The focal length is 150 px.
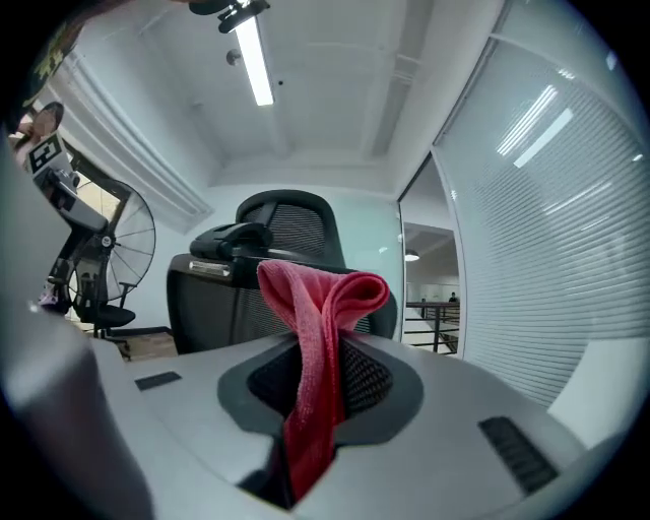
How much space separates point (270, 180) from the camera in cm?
222.1

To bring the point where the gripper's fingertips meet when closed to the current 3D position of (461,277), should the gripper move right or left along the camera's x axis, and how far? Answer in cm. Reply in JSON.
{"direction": "right", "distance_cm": 88.7}

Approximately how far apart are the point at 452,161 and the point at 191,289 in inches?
63.72

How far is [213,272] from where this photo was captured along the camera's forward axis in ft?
0.610

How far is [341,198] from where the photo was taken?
203.1 centimetres

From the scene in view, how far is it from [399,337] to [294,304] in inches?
74.38

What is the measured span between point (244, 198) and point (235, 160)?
1157 mm

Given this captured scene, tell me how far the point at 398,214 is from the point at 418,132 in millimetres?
1047

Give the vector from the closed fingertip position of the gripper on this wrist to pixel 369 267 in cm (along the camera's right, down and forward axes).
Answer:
(50.9, 7.3, 162.0)

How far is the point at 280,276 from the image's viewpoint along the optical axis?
0.099 metres

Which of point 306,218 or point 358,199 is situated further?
point 358,199

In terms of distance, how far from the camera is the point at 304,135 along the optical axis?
2197mm

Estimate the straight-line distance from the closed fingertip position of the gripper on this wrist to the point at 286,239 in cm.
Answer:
23.7

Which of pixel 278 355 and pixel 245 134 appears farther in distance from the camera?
pixel 245 134

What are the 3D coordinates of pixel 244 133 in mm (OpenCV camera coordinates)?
(-1377, -2087, 1998)

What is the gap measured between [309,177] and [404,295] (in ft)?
6.974

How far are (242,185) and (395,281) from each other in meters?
2.675

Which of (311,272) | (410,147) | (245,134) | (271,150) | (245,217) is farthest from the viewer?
(271,150)

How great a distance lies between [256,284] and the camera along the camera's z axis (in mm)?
191

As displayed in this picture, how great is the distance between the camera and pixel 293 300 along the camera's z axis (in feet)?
0.316

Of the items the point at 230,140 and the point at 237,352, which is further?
the point at 230,140

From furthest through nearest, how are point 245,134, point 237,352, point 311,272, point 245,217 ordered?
1. point 245,134
2. point 245,217
3. point 311,272
4. point 237,352

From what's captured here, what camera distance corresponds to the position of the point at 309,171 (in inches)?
89.31

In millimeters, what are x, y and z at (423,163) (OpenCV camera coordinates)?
(1003, -967, 1280)

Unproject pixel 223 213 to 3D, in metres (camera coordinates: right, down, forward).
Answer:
(-1.549, -0.655, 2.045)

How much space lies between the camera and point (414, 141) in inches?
54.68

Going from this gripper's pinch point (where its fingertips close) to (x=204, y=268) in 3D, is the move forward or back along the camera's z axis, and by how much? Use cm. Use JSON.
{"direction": "forward", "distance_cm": 8.4}
